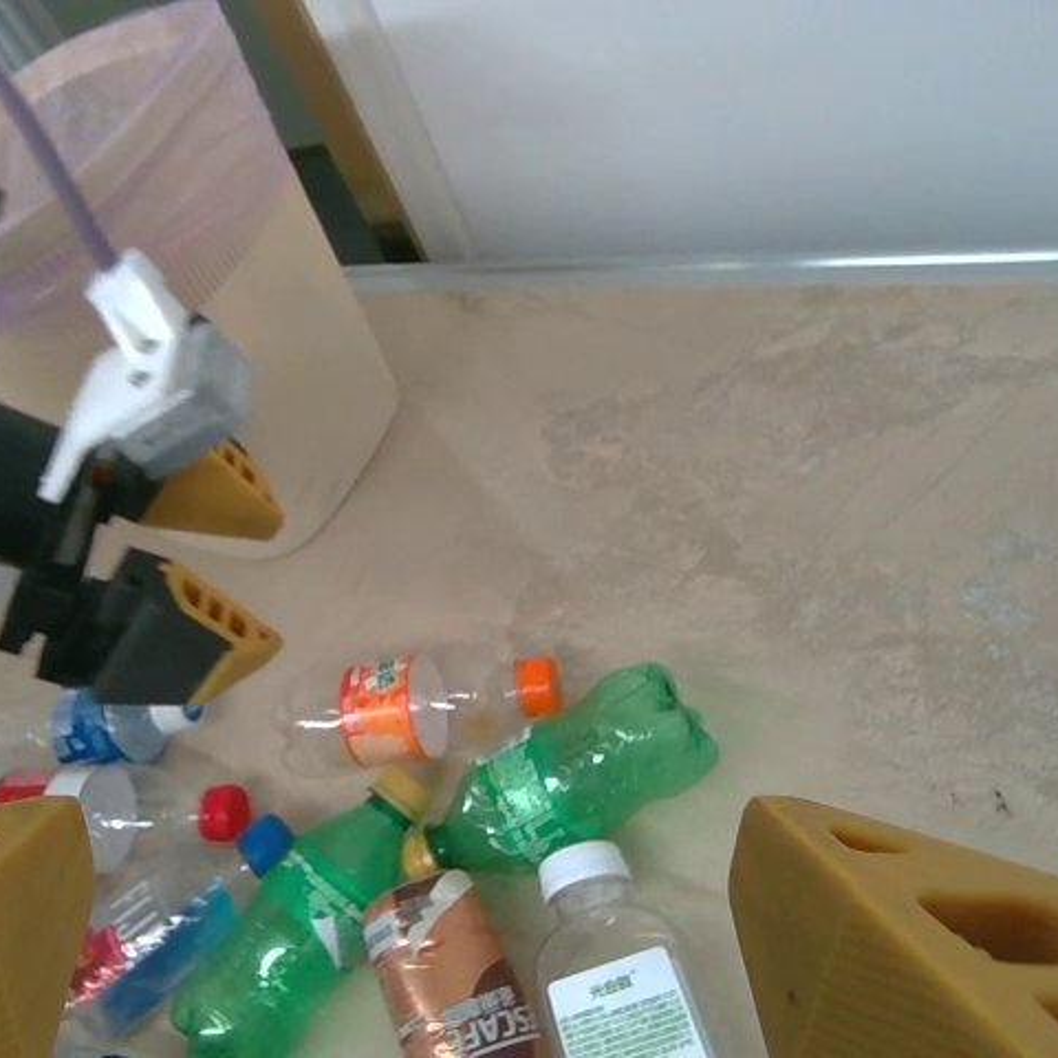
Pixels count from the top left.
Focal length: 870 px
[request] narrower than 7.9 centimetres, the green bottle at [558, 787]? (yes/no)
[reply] yes
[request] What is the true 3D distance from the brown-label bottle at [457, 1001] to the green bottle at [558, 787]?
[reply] 9.9 centimetres
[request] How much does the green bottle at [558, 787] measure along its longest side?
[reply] 15.7 centimetres
